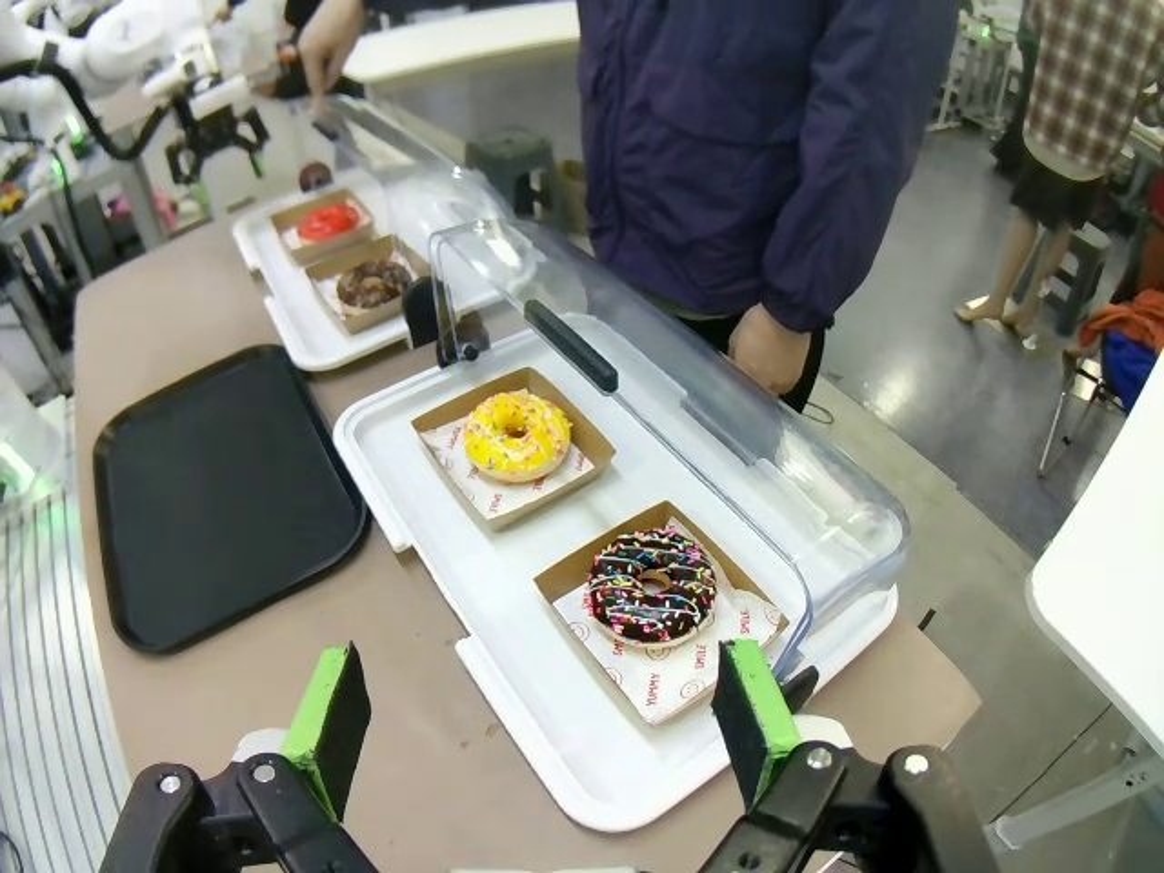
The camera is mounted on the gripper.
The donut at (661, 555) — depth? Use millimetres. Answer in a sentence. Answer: Relative to the camera, the donut at (661, 555) sits at a depth of 471 mm.
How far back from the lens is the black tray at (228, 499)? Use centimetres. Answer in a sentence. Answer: The z-distance from the camera to the black tray at (228, 499) is 56.2 cm.
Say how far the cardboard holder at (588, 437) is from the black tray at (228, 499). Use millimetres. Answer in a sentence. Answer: The direct distance between the cardboard holder at (588, 437) and the black tray at (228, 499) works out to 346 mm.
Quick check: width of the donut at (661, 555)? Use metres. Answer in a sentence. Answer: To fit around the donut at (661, 555), the fingers should spread 0.091 m.
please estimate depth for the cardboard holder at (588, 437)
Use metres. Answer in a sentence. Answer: In this image, the depth of the cardboard holder at (588, 437) is roughly 0.572 m.
